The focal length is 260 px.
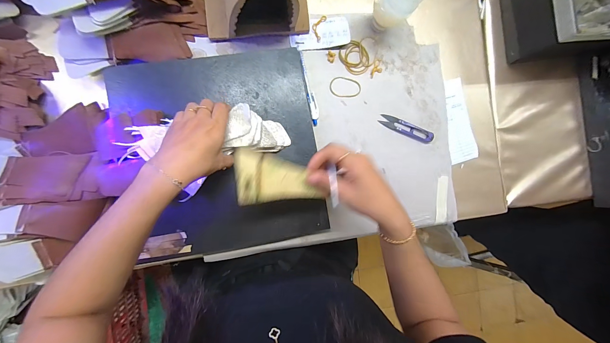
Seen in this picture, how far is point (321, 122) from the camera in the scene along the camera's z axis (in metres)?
0.449

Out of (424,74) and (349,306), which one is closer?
(349,306)

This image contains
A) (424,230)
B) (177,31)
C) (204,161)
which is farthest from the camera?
(424,230)

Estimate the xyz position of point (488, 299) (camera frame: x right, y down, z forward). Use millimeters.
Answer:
(947, 662, 1339)

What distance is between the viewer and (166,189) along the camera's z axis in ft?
0.953

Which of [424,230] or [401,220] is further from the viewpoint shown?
[424,230]

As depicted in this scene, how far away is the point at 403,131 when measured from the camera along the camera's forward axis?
0.466 meters

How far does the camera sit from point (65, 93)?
416 millimetres

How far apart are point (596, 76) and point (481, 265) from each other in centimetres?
79.1

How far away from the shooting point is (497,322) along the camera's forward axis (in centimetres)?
133.9

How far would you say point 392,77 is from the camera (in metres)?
0.469

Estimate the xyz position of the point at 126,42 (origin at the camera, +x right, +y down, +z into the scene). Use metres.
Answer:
(-0.269, -0.194, 0.392)

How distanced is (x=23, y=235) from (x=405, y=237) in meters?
0.503

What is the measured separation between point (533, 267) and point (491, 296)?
2.467ft

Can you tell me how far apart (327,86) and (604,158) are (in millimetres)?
567

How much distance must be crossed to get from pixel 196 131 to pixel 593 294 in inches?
38.08

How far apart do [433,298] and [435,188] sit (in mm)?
192

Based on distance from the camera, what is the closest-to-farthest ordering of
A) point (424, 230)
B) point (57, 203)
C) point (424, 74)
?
point (57, 203) < point (424, 74) < point (424, 230)

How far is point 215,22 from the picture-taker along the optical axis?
1.362 ft

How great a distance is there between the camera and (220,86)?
41.6cm

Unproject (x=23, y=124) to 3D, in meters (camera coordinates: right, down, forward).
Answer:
(-0.399, -0.066, 0.369)

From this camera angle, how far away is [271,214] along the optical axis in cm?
41.9

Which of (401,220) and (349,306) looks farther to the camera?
(401,220)
